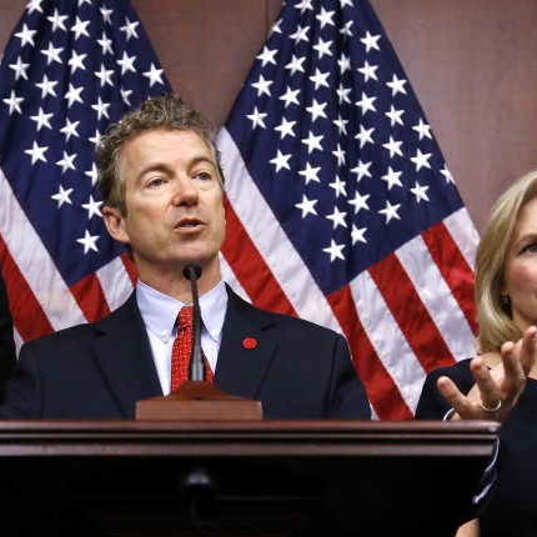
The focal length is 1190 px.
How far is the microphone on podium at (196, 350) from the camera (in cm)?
164.1
